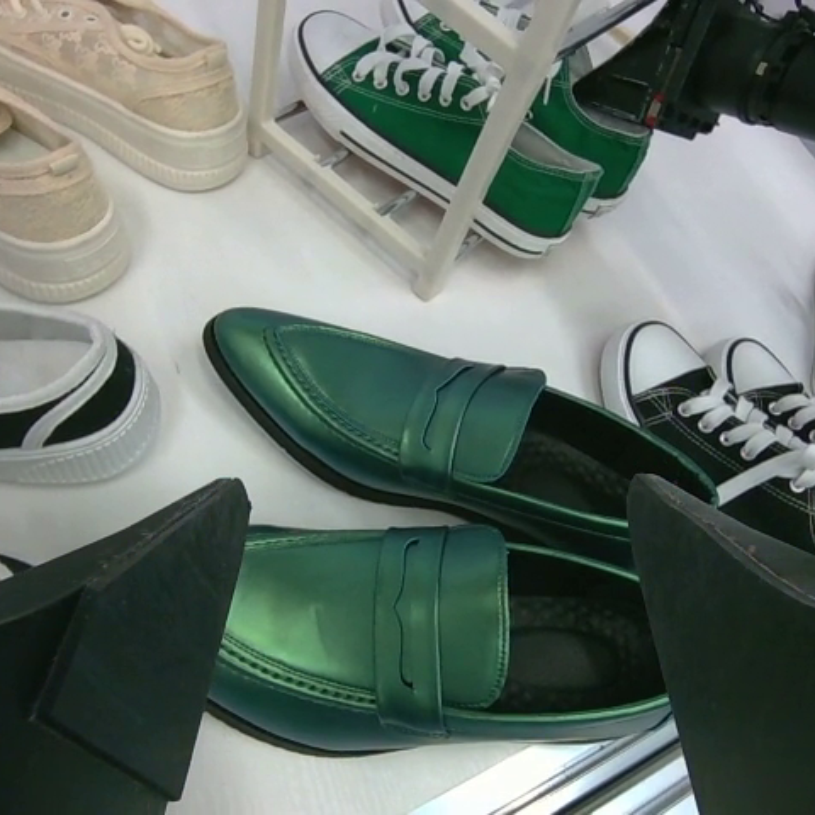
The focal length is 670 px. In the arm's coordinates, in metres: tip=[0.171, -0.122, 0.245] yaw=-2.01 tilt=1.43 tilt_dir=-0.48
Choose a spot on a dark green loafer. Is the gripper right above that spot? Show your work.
Dark green loafer: pixel (398, 637)
Spot straight below the gripper: (320, 653)
Gap right in the image ≈ 0.032 m
Gap up in the image ≈ 0.005 m
Image right, in the arm's axes = (cos(yaw), sin(yaw)) = (cos(-2.01), sin(-2.01)) = (-0.425, -0.905)
Image up, in the arm's axes = (-sin(yaw), cos(yaw)) = (0.905, -0.425)
Move = gap right × image right + gap up × image up = 0.032 × (-0.425, -0.905) + 0.005 × (0.905, -0.425) = (-0.009, -0.031) m
Target = tip + move = (0.171, -0.122) + (-0.009, -0.031) = (0.162, -0.153) m
Length of the move = √((-0.009)² + (-0.031)²) = 0.032 m
Lined up (within 0.02 m)? 0.032 ≥ 0.02, so no
